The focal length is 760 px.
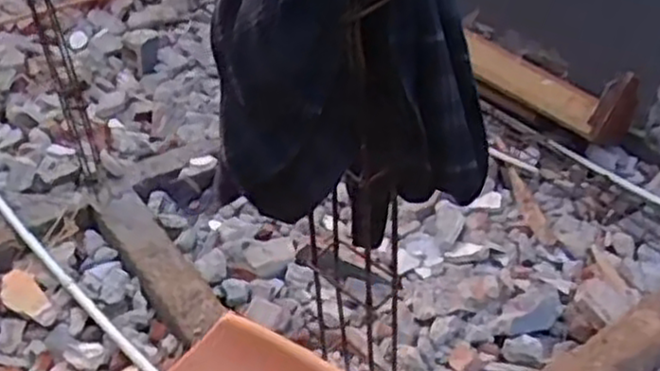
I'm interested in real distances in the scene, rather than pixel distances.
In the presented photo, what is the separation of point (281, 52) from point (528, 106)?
1.60 metres

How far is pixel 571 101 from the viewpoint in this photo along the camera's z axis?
200.0cm

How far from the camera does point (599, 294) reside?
5.675 ft

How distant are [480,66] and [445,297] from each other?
31.12 inches

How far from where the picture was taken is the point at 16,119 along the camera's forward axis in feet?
7.35

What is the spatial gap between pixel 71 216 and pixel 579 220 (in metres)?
1.30

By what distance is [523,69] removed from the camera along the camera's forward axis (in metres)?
2.14

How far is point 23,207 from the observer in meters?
1.96

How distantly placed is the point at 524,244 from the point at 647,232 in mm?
291

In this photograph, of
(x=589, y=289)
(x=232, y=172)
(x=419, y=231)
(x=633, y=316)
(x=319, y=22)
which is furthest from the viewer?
(x=419, y=231)

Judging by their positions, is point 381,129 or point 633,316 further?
point 633,316

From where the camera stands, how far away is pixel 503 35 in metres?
2.17

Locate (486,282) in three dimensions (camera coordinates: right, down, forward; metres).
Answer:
(0.376, 0.234, 1.826)

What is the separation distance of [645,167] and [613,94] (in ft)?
0.73

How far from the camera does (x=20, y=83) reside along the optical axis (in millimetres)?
2336

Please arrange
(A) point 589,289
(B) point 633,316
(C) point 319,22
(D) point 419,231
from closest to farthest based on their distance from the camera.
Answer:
(C) point 319,22 < (B) point 633,316 < (A) point 589,289 < (D) point 419,231

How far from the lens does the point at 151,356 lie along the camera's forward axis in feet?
5.54

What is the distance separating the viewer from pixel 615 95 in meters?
1.92

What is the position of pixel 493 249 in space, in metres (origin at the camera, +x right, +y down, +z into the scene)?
(0.413, 0.161, 1.911)

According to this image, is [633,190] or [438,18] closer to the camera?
[438,18]

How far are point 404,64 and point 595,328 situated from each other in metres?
1.27

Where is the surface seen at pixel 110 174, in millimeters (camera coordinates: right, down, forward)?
(-596, -30, 2043)

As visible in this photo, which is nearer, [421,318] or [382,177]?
[382,177]
